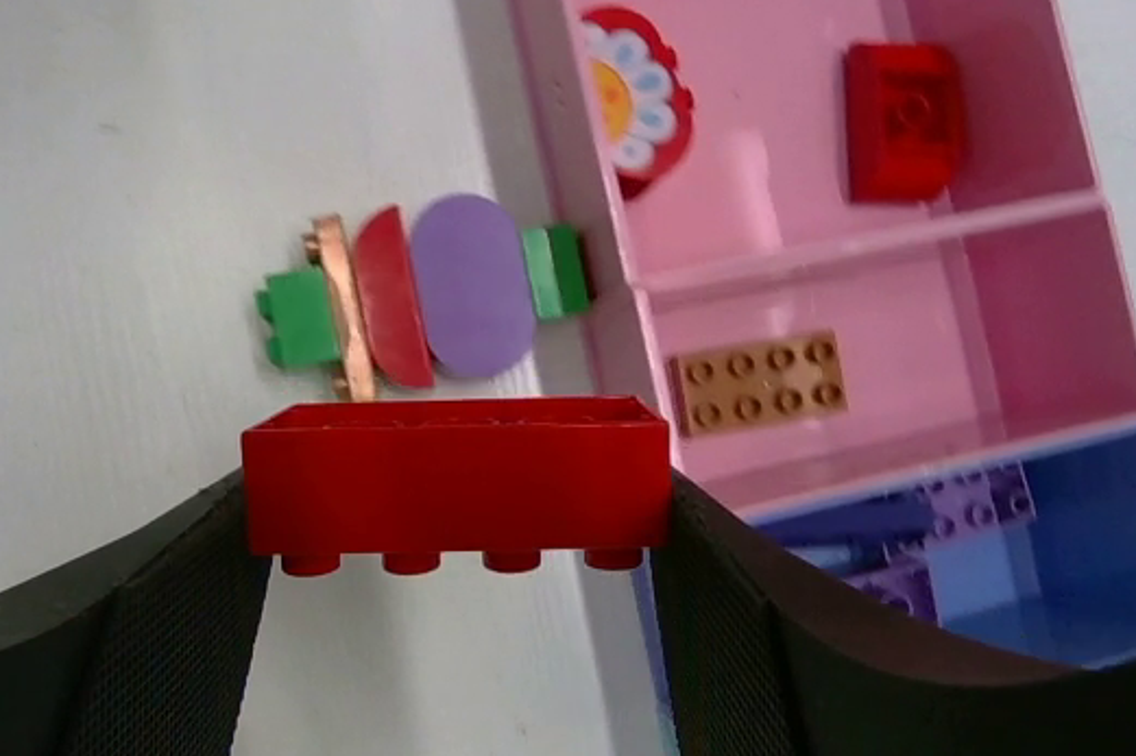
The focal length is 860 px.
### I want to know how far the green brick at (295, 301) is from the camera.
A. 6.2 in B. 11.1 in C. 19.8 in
B. 11.1 in

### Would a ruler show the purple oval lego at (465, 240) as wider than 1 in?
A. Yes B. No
A. Yes

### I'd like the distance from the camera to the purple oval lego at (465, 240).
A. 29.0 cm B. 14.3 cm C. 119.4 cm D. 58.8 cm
A. 29.0 cm

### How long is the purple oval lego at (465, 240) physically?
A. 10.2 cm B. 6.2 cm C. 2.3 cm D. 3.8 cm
B. 6.2 cm

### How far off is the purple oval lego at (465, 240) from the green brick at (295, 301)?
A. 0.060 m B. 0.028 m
A. 0.060 m

